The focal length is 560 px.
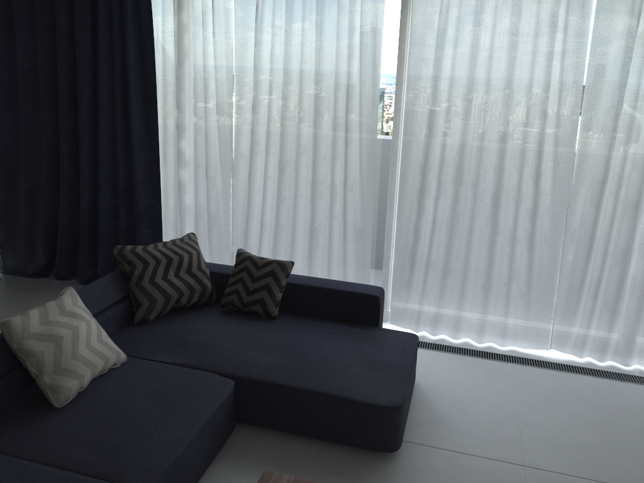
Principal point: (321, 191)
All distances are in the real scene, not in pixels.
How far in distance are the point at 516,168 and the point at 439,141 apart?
535mm

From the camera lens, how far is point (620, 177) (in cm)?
351

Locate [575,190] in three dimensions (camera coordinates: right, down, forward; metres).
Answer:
(1.64, -0.01, 3.60)

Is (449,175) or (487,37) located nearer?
(487,37)

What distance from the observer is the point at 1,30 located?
448cm

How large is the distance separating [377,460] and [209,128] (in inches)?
103

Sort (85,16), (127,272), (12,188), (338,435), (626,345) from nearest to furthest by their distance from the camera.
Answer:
(338,435)
(127,272)
(626,345)
(85,16)
(12,188)

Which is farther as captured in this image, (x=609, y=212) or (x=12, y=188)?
(x=12, y=188)

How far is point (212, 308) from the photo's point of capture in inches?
142

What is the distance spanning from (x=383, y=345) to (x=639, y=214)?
71.9 inches

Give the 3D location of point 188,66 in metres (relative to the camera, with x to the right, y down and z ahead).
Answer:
(-1.02, -0.96, 4.26)

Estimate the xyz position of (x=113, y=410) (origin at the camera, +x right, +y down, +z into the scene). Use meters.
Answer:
(-0.93, 0.98, 2.48)

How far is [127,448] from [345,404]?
1.02 m

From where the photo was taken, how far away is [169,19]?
422cm

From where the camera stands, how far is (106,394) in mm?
2593

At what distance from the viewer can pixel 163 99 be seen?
4313 mm

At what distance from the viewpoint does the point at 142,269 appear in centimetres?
339

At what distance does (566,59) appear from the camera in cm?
348

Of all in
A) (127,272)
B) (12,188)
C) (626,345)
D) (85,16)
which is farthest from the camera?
(12,188)

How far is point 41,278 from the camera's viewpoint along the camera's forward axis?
4.82m

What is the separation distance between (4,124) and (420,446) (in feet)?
13.4

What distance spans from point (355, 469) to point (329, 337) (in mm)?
785
